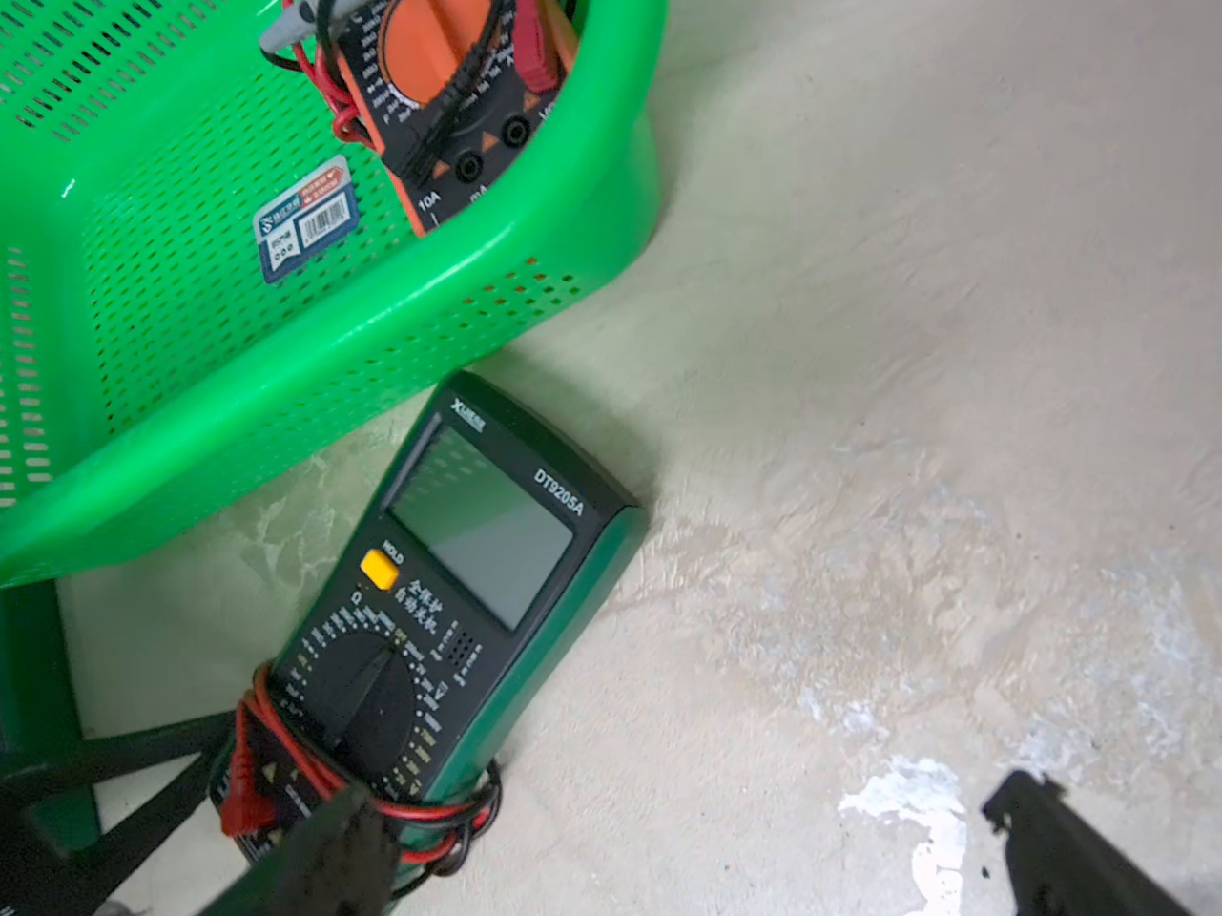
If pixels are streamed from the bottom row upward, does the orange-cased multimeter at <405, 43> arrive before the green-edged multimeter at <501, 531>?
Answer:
no
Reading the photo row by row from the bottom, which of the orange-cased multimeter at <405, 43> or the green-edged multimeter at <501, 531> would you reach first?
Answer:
the green-edged multimeter
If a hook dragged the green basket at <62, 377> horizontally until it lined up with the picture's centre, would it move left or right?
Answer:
right
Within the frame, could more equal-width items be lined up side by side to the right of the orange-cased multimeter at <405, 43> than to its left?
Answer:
yes
